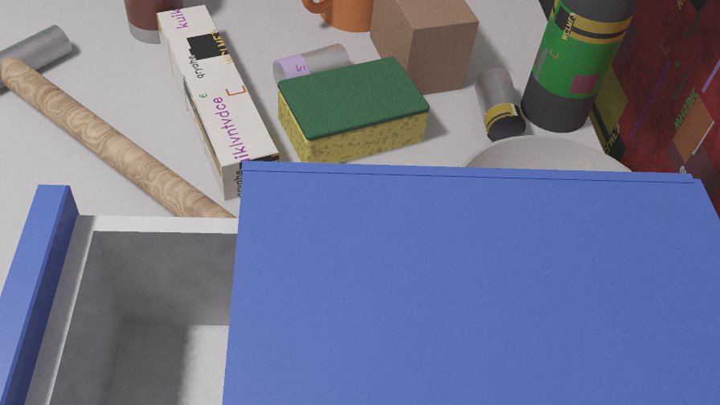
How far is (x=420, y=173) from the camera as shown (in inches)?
11.33

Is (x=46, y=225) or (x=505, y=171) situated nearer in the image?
(x=46, y=225)

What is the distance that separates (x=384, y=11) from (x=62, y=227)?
0.425m

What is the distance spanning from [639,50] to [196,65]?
0.914 m

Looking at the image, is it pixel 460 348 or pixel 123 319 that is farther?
pixel 123 319

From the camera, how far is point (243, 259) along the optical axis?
254 mm

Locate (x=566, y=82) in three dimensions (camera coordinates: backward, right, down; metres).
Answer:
(-0.578, 0.169, -0.098)

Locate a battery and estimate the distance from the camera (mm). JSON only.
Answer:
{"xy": [499, 104], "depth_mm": 589}

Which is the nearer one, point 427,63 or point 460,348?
point 460,348

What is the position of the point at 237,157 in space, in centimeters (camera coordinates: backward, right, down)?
(-51.4, -8.9, -3.2)

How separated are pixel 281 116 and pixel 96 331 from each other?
322mm

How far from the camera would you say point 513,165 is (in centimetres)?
56.3

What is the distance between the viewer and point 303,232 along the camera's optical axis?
264mm

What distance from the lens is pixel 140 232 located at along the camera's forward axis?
0.288 meters

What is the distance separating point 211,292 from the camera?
32.3 centimetres

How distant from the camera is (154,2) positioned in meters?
0.618

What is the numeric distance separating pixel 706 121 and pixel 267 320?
0.983m

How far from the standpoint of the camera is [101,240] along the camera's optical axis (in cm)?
29.1

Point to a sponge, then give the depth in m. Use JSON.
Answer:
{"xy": [351, 112], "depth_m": 0.554}

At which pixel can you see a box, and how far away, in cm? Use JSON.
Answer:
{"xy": [426, 40], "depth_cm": 58.8}
